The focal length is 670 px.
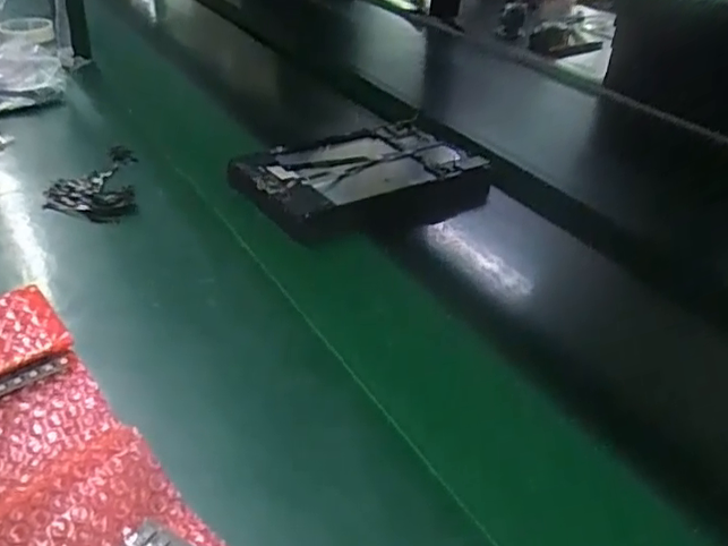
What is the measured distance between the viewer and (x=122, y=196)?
0.598 meters

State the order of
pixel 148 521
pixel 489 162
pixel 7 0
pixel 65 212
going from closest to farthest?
pixel 148 521 < pixel 65 212 < pixel 489 162 < pixel 7 0

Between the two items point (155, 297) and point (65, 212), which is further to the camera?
point (65, 212)

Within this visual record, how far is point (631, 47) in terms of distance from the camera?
3.117ft

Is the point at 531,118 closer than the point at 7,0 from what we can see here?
No

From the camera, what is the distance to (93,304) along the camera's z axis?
0.521 meters

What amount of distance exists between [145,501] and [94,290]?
0.233 m

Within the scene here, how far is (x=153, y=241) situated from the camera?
1.916ft

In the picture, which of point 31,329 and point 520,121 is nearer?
point 31,329

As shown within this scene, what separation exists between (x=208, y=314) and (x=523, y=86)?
2.989 ft

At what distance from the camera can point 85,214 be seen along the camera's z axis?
0.594 metres

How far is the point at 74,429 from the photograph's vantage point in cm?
39.3

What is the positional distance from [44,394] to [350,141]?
42.2 centimetres

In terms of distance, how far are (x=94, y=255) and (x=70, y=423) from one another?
7.86 inches

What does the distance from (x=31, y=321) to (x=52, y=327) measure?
20 millimetres

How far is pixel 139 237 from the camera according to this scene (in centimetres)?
58.5

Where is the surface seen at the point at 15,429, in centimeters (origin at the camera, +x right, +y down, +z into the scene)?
(-20.8, 9.3, 38.7)

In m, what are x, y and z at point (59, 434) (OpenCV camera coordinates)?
(-0.182, 0.096, 0.390)

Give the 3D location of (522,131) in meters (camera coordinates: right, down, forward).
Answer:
(0.311, -0.277, 1.329)

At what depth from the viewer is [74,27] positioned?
2.785 ft

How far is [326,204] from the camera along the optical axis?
0.602 m

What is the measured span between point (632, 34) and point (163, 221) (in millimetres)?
706

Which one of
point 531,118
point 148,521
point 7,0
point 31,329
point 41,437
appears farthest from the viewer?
point 531,118
